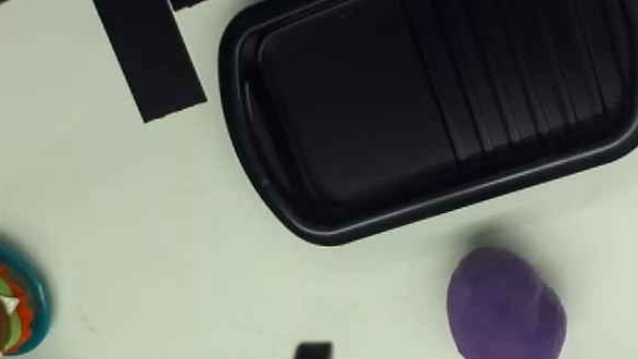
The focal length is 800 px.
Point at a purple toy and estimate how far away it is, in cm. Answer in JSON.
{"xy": [508, 317], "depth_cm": 47.0}
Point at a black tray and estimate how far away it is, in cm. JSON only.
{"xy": [439, 63], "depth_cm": 48.0}
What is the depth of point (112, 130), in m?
0.55
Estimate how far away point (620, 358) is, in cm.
52.3
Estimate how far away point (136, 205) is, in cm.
56.8
